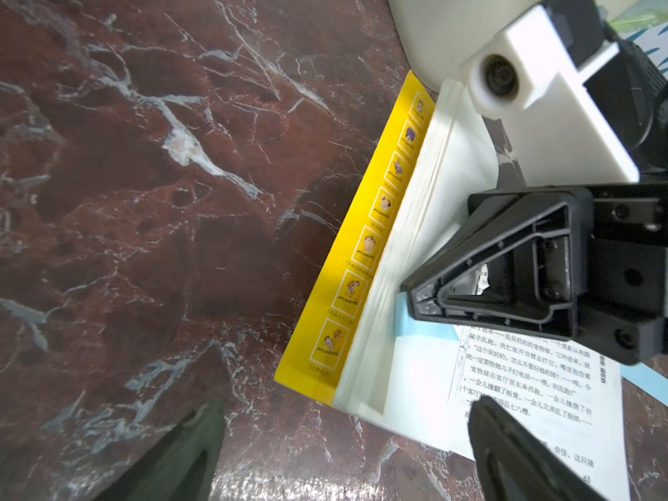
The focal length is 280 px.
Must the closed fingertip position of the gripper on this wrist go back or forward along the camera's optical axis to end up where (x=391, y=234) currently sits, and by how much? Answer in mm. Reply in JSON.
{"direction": "forward", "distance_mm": 50}

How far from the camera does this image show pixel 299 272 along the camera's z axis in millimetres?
206

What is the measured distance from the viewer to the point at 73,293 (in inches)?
6.07

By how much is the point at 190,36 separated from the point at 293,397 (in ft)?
0.832

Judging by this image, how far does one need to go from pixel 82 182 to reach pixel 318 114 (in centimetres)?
17.0

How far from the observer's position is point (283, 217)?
211 millimetres

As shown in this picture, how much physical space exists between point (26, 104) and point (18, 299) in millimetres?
102

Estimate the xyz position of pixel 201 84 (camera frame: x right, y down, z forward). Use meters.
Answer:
(-0.096, -0.113, 0.208)

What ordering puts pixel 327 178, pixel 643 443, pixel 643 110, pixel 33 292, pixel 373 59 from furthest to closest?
pixel 643 110 → pixel 643 443 → pixel 373 59 → pixel 327 178 → pixel 33 292

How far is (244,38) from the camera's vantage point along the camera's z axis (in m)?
0.232

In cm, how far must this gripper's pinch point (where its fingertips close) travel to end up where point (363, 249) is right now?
8.2

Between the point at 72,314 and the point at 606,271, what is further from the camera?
the point at 72,314

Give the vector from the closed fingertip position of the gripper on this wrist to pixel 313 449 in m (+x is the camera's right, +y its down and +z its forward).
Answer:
(-0.017, 0.071, 0.088)

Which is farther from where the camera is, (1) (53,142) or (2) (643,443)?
(2) (643,443)

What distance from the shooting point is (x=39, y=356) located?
0.471 feet

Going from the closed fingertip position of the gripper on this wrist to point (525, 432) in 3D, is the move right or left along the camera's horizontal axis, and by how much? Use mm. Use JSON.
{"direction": "right", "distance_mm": 47}

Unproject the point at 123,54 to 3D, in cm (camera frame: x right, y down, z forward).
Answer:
(-13.9, -12.2, 19.1)

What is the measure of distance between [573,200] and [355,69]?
0.233 meters

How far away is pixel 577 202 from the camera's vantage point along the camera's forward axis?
115 mm

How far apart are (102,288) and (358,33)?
1.003 feet

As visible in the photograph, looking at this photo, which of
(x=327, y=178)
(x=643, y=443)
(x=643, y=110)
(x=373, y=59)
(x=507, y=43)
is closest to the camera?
(x=507, y=43)

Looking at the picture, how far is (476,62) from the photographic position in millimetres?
128

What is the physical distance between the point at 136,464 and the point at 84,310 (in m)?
0.123

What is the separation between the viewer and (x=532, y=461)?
0.064 meters

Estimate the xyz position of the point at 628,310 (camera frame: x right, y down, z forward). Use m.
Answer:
(0.124, 0.024, 0.112)

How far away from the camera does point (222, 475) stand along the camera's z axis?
162 millimetres
